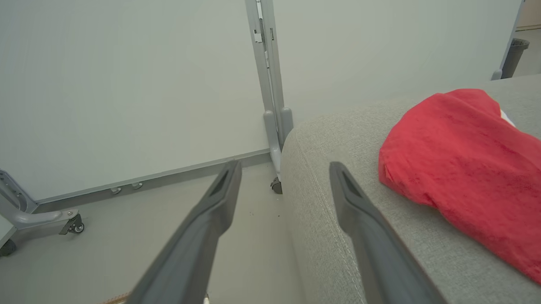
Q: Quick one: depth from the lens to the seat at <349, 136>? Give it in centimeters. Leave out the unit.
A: 35.9
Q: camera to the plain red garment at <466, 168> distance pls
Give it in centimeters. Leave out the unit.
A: 18.7
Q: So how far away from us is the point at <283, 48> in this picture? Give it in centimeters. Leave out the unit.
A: 70.0
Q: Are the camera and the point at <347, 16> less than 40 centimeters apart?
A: No.
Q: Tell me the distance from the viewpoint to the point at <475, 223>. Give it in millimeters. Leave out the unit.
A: 170
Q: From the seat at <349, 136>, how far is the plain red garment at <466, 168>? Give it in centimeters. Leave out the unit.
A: 18.2
